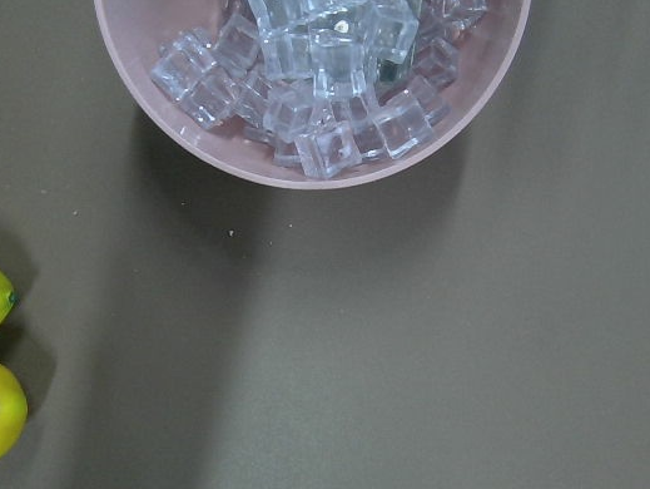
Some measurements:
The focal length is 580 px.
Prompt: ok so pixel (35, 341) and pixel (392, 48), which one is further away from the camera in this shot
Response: pixel (35, 341)

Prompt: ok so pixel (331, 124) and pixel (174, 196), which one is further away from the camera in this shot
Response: pixel (174, 196)

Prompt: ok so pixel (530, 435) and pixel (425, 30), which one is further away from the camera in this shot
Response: pixel (530, 435)

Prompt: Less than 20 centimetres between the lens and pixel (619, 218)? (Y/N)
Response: N

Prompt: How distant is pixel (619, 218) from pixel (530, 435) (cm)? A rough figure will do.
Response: 14 centimetres

